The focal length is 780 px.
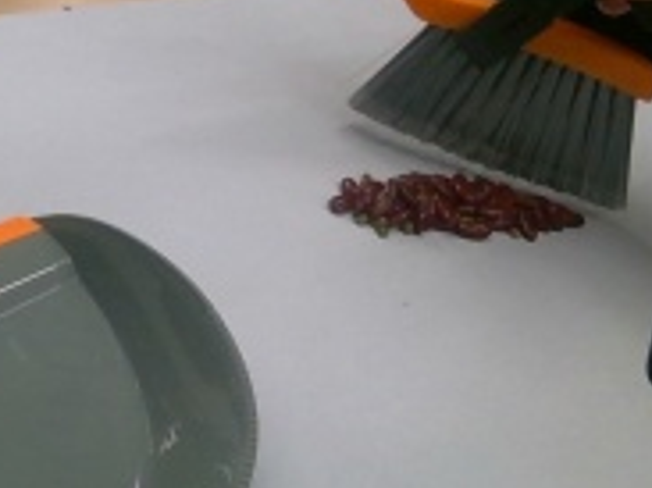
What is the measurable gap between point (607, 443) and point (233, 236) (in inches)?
6.01

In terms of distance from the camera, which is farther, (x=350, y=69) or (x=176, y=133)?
(x=350, y=69)

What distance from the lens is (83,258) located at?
0.263m

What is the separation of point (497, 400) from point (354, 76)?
0.265 meters

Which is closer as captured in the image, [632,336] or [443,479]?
[443,479]

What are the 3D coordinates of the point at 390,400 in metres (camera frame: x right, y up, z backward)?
(0.020, -0.052, -0.268)

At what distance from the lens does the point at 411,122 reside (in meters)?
0.408

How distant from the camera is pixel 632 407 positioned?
1.002 feet

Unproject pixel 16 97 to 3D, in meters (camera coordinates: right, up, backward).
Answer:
(-0.150, 0.071, -0.355)

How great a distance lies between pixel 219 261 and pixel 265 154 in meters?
0.095

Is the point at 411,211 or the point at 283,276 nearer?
the point at 283,276

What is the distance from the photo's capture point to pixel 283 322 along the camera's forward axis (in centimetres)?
28.3

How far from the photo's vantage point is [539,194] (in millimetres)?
422

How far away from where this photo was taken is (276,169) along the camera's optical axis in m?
0.369

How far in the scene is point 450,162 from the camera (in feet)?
1.406

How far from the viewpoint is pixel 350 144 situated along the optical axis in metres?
0.414

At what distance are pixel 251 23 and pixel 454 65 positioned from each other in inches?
6.89

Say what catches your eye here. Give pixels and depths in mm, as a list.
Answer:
- single brush [504, 101]: 405 mm
